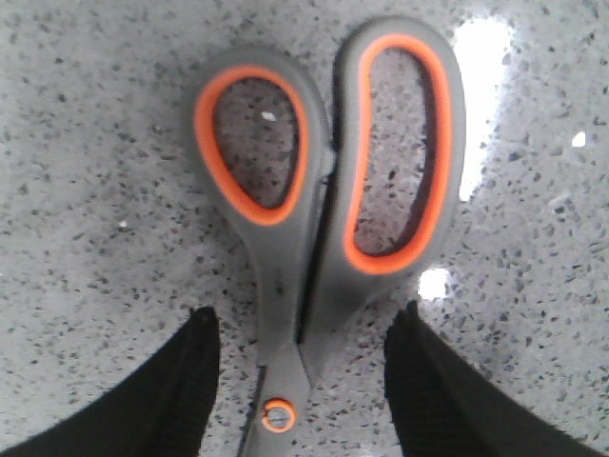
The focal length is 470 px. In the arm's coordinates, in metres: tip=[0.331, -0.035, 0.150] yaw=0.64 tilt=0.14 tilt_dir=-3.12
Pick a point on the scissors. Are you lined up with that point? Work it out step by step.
Scissors: pixel (316, 278)
Where the gripper would land: (311, 303)
Offset right in the image: about 0.001 m
Offset up in the image: about 0.008 m
Image right, in the arm's axes = (cos(yaw), sin(yaw)) = (cos(0.64), sin(0.64)) = (0.802, 0.597)
Image up, in the arm's axes = (-sin(yaw), cos(yaw)) = (-0.597, 0.802)
Move = offset right * image right + offset up * image up = 0.001 * (0.802, 0.597) + 0.008 * (-0.597, 0.802) = (-0.004, 0.007) m
Target = tip + move = (0.331, -0.035) + (-0.004, 0.007) = (0.327, -0.028) m
Distance to move = sqrt((-0.004)^2 + 0.007^2) = 0.008 m
Lined up (within 0.02 m)? 0.008 < 0.02, so yes
